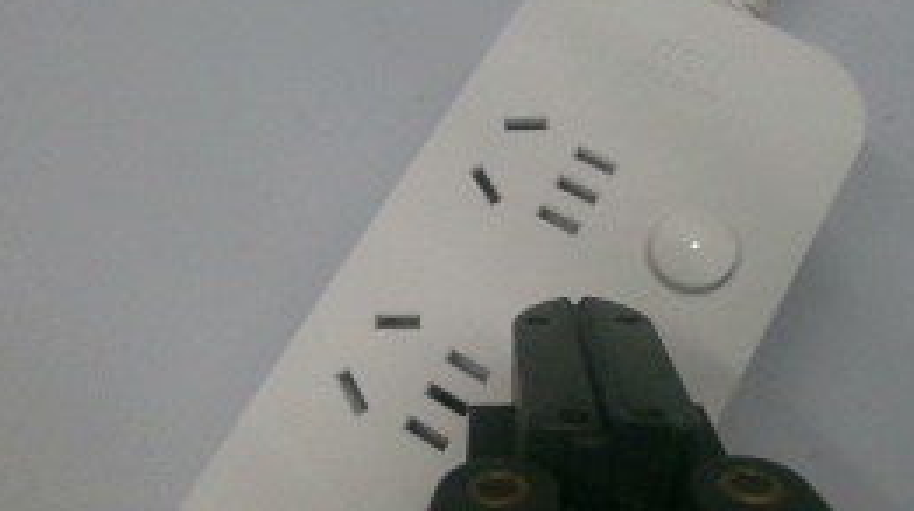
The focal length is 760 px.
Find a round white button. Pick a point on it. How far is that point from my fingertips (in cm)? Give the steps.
Where the fingertips would meet: pixel (552, 358), depth ≈ 11.2 cm
Round white button: pixel (691, 243), depth ≈ 12.5 cm
Ahead = object depth − fingertip depth = 12.5 − 11.2 = 1.3 cm
Right of the fingertips ≈ 2.4 cm
Down from the fingertips ≈ -1.8 cm
Straight-line distance = √(ahead² + right² + down²) = √(1.3² + 2.4² + (-1.8)²) = 3.3 cm
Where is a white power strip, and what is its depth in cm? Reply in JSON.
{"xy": [625, 176], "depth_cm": 13.1}
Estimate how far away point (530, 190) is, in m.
0.13
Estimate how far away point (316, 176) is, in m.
0.17
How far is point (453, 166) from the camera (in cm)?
13.4
